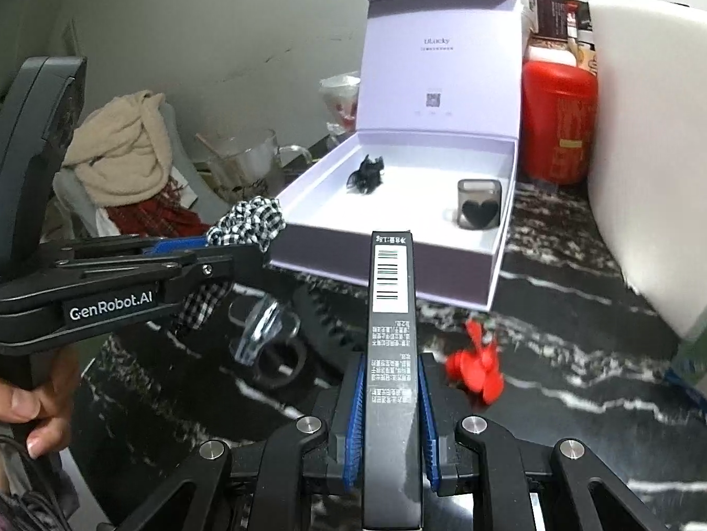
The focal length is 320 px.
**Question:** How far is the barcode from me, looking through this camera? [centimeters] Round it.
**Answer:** 13

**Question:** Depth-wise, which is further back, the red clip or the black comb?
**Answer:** black comb

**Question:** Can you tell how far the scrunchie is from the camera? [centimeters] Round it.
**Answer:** 17

